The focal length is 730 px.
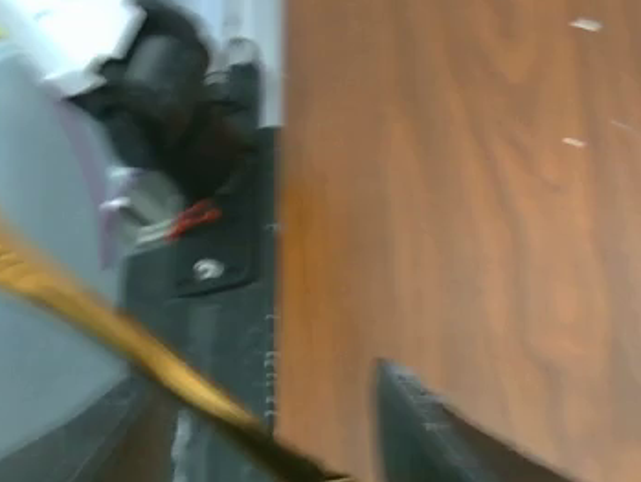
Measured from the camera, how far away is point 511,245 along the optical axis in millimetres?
419

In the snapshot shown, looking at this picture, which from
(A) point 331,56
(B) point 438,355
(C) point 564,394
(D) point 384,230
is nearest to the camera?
(C) point 564,394

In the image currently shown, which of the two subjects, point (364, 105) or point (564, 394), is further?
point (364, 105)

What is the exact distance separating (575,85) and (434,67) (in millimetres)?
99

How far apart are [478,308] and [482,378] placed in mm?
41

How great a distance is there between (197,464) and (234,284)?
0.121 meters

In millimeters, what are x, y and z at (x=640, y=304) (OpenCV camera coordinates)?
(160, 32, 371)

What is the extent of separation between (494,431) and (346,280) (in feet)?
0.437

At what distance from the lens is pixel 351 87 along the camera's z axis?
53.5 centimetres

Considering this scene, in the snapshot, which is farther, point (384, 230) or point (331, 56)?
point (331, 56)

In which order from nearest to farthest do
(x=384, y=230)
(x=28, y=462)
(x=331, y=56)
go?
(x=28, y=462), (x=384, y=230), (x=331, y=56)

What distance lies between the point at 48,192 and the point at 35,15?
0.270m

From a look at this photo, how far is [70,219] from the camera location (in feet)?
1.965

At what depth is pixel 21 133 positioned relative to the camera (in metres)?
0.698

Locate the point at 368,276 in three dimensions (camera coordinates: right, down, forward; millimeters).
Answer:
(29, 23, 450)

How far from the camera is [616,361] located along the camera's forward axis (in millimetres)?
363

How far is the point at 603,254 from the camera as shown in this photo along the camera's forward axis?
39.2 cm

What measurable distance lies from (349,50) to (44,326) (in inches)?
12.41

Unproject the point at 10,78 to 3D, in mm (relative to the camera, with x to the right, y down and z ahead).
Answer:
(-331, -173, 759)

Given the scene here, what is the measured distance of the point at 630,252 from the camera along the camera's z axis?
1.267 ft

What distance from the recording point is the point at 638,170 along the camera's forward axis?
16.04 inches

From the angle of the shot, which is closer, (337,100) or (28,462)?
(28,462)

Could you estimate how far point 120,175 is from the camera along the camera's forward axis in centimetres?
59.6
